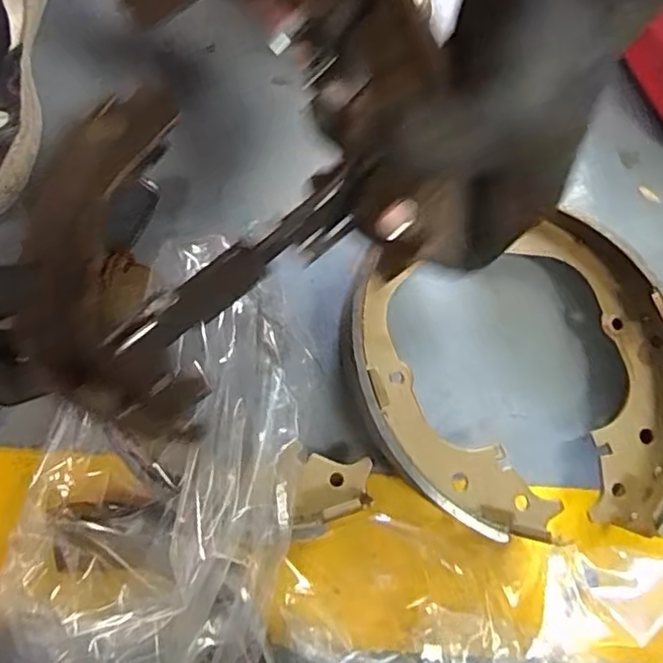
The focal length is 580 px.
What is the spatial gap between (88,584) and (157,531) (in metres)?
0.046

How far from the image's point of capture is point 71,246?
1.102 feet

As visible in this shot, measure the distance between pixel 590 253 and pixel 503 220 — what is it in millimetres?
253

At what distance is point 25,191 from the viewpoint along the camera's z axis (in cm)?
42.9

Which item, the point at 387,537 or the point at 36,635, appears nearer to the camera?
the point at 36,635

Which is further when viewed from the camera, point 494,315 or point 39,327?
point 494,315

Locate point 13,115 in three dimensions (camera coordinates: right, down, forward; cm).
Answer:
(-24.3, -16.5, 39.8)

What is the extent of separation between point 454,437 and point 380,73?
0.968 feet

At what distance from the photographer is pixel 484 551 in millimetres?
433

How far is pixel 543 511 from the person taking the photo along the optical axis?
1.438 feet

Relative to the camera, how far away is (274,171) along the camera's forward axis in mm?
472

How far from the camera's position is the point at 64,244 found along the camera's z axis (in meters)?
0.334

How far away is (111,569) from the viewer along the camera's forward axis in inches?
14.38

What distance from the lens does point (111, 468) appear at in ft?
1.232

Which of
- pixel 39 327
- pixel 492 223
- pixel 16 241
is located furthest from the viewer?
pixel 16 241

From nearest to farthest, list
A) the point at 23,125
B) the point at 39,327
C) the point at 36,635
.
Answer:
the point at 39,327, the point at 36,635, the point at 23,125

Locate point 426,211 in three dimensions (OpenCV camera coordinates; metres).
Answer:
(0.033, -0.045, 0.208)

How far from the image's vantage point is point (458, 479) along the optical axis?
0.433 m

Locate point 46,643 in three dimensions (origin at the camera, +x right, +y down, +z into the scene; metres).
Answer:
(-0.161, 0.168, 0.351)

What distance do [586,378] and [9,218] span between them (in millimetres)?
482

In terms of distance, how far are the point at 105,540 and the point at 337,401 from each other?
0.176 meters

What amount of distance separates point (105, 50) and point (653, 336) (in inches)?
20.07
